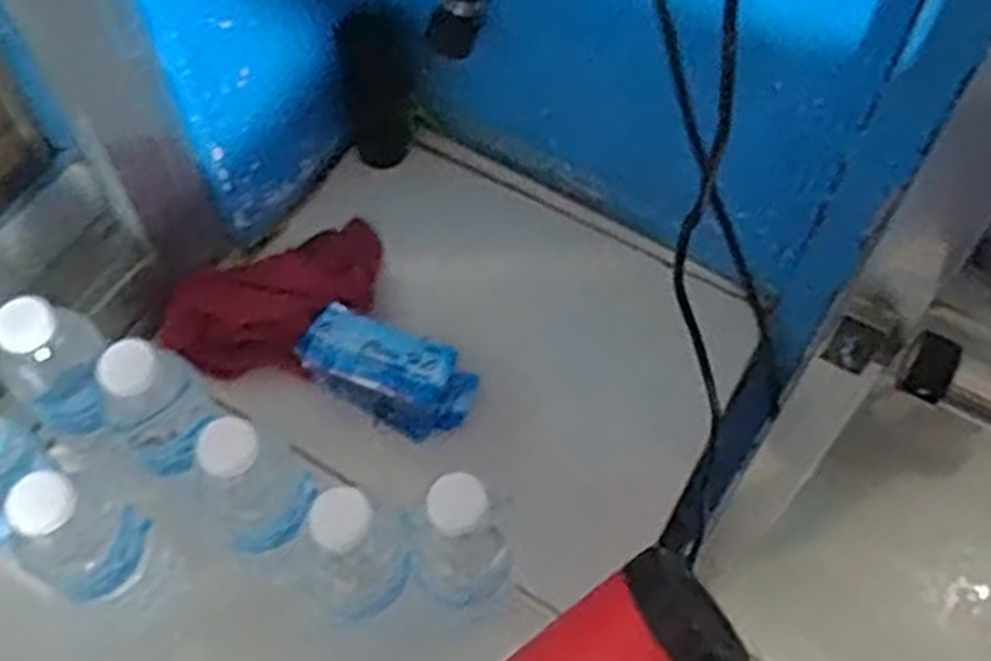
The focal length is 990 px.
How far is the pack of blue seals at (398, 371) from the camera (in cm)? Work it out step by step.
Edge pixels: (310, 324), (468, 414)
Actual size ≈ 13.9 cm
Size in pixels = √((468 − 310)² + (414 − 324)²) = 182 px
Depth = focal length × actual size ÷ size in pixels = 990 × 13.9 ÷ 182 = 75.6 cm
